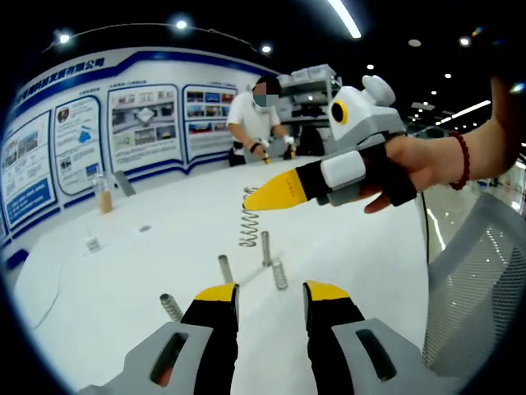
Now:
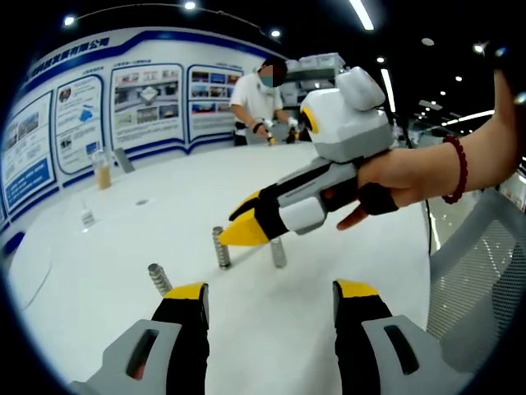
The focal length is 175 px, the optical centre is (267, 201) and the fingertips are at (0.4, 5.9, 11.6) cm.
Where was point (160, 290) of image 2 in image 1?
[172, 317]
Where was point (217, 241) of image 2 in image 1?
[223, 269]
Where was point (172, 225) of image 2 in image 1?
[177, 253]
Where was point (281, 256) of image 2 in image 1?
[282, 279]
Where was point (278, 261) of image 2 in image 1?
[279, 284]
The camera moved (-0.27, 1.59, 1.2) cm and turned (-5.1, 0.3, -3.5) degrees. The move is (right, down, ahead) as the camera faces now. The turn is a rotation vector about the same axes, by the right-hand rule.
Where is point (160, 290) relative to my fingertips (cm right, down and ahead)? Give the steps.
Same point in image 1: (172, 317)
Lens distortion: too large to triangulate
Depth ≈ 13.2 cm
Right of the camera ≈ -10.5 cm
Down from the camera ≈ 8.7 cm
Offset = (right, down, depth) - fingertips = (-10.5, 8.7, 13.2) - (0.4, 5.9, 11.6) = (-10.9, 2.8, 1.6) cm
Between the fingers? no
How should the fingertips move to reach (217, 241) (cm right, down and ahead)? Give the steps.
Same point in image 1: (223, 269)
Lens distortion: small
Without the rotation = (223, 269) rotated by (5.1, -0.3, 3.5) degrees = (220, 249)
Disparity in y = 249 - 241 = 8 px, too small to triangulate
Depth ≈ 18.8 cm
Right of the camera ≈ -5.6 cm
Down from the camera ≈ 4.5 cm
Offset = (right, down, depth) - fingertips = (-5.6, 4.5, 18.8) - (0.4, 5.9, 11.6) = (-6.0, -1.4, 7.2) cm
Between the fingers? no
